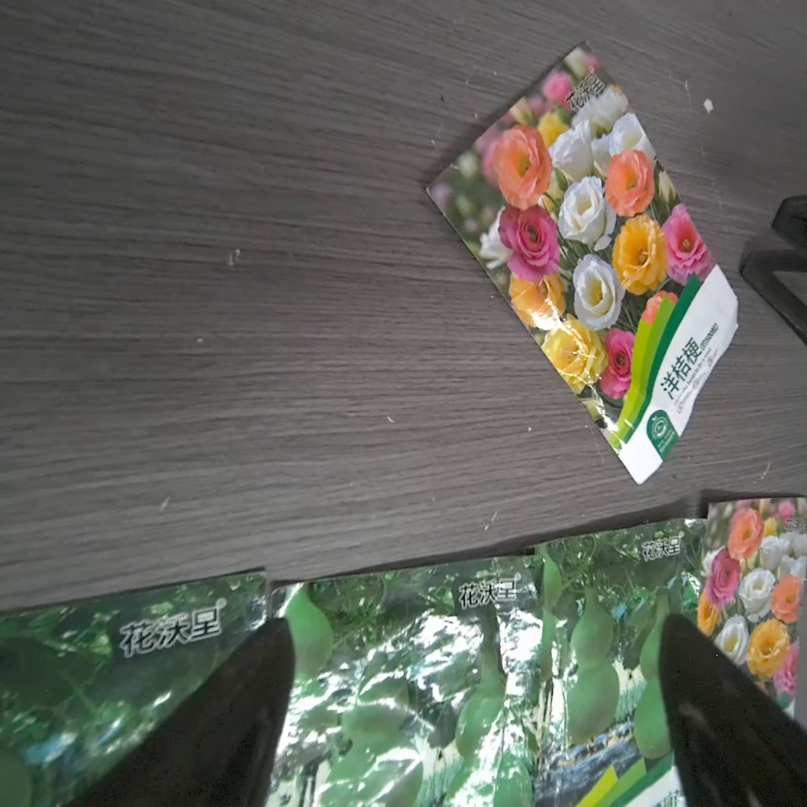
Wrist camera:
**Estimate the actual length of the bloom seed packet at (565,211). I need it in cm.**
approximately 16 centimeters

